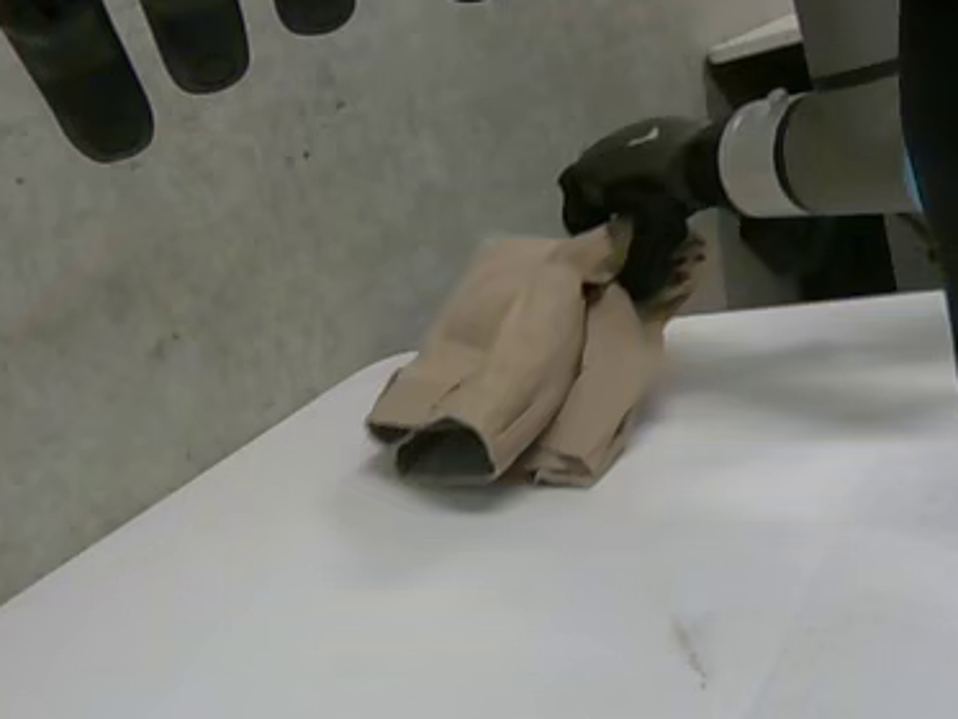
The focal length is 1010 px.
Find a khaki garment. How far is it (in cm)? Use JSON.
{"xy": [538, 363], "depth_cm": 58.1}
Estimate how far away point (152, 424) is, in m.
0.80
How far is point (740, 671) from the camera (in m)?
0.38
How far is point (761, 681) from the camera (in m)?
0.38
